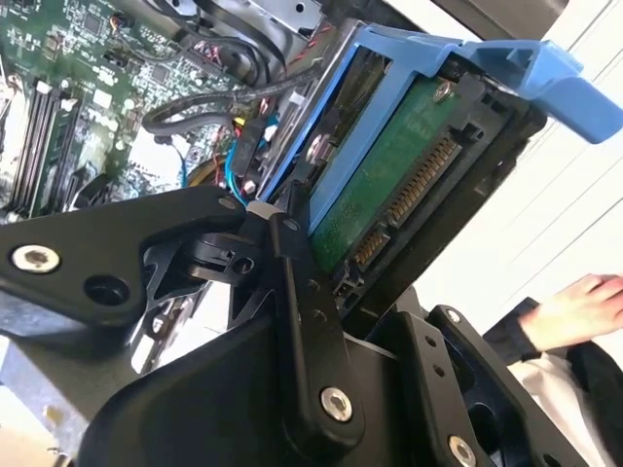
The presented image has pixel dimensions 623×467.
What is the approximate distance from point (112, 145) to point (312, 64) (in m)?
0.228

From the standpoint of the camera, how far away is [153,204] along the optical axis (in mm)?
92

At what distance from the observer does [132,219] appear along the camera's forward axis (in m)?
0.085

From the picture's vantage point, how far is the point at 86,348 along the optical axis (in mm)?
65

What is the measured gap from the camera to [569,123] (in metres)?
0.076

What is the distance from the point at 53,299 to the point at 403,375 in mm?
72

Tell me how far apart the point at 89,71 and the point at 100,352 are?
1.107 ft

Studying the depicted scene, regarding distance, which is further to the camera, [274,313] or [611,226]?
[611,226]

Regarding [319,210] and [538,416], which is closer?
[538,416]

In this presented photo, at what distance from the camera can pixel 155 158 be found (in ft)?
1.171

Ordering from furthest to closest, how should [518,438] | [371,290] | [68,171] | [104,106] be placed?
1. [68,171]
2. [104,106]
3. [371,290]
4. [518,438]

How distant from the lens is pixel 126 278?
0.071m

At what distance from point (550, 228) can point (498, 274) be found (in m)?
0.075

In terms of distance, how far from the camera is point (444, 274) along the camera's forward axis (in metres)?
0.445

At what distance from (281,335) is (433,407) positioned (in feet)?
0.110

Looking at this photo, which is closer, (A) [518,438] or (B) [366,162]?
(A) [518,438]

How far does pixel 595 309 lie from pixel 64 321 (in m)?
0.700

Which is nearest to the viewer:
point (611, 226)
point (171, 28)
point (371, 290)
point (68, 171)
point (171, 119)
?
point (371, 290)

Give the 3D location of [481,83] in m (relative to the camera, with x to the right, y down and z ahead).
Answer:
(0.038, -0.033, 0.086)

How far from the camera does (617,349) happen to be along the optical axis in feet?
2.493

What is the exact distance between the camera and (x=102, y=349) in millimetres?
67

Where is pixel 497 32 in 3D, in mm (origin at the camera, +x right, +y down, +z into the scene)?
(84, -90, 172)

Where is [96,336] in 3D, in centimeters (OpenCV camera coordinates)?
(-3.6, 1.7, 6.4)
